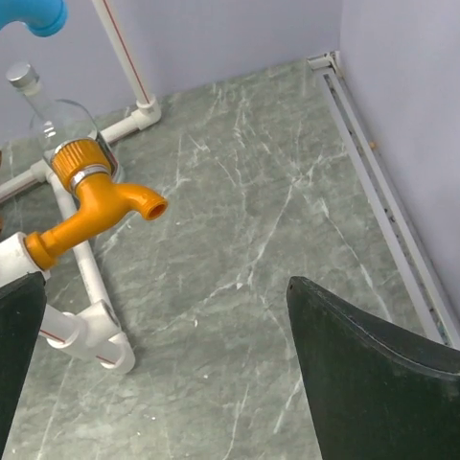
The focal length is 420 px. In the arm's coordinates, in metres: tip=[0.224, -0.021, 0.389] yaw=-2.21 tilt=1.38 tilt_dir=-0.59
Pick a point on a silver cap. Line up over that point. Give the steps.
Silver cap: pixel (21, 76)
Going straight down, the gripper lands at: (263, 402)
Error right in the picture: about -0.227 m
Error up in the picture: about 0.336 m
Picture right, in the arm's axes = (cos(yaw), sin(yaw)) = (cos(-2.21), sin(-2.21)) = (-0.597, -0.803)
Picture up, in the arm's axes = (-sin(yaw), cos(yaw)) = (0.803, -0.597)
Move = error right * picture right + error up * picture up = -0.227 * (-0.597, -0.803) + 0.336 * (0.803, -0.597) = (0.405, -0.018) m
Target = tip + move = (0.224, -0.021) + (0.405, -0.018) = (0.629, -0.039) m
Distance to move = sqrt(0.405^2 + (-0.018)^2) = 0.405 m
Lined up before moving (within 0.02 m)? 0.405 >= 0.02, so no
